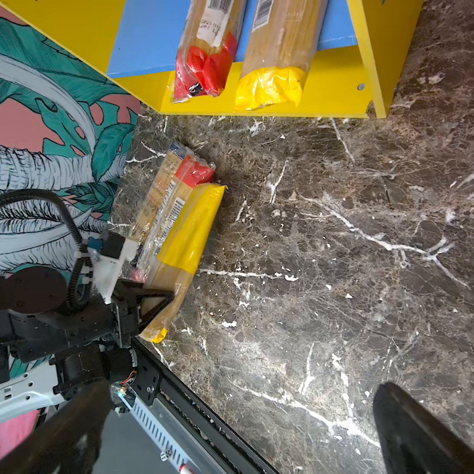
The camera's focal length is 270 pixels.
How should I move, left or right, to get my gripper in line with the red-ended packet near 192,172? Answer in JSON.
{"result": "left"}
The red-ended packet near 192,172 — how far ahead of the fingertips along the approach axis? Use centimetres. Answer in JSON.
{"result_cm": 42.7}
